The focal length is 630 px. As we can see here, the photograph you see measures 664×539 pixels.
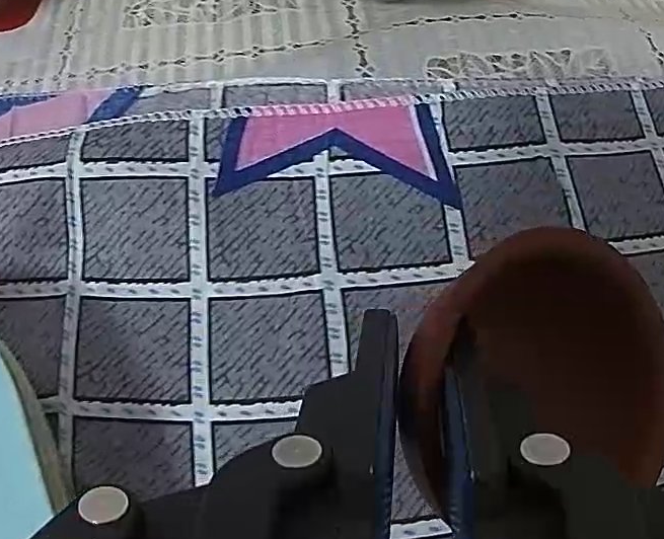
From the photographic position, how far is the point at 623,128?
0.693 ft

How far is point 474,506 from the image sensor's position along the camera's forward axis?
0.072 m

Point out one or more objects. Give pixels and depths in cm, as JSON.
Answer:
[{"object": "cloth", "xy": [222, 238], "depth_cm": 19.9}, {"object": "brown saucer", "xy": [557, 360], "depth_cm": 12.2}]

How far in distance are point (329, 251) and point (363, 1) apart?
4.65 inches

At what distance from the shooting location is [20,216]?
0.191 metres

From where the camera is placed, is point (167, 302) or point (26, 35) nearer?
point (167, 302)

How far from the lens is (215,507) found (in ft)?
0.229

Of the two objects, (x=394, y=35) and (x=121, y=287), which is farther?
(x=394, y=35)

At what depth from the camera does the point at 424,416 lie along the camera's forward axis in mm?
104

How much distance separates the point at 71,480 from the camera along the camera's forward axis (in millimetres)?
166

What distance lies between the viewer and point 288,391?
0.182 metres

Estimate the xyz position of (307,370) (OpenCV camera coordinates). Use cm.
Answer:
(-0.7, 3.0, 18.3)

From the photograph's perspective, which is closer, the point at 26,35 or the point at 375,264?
the point at 375,264

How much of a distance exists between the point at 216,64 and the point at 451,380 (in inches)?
7.06

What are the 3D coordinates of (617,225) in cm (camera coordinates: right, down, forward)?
(9.8, -1.3, 19.8)

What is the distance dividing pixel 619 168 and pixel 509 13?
3.28 inches

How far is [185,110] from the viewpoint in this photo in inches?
8.10

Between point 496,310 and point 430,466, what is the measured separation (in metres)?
0.036
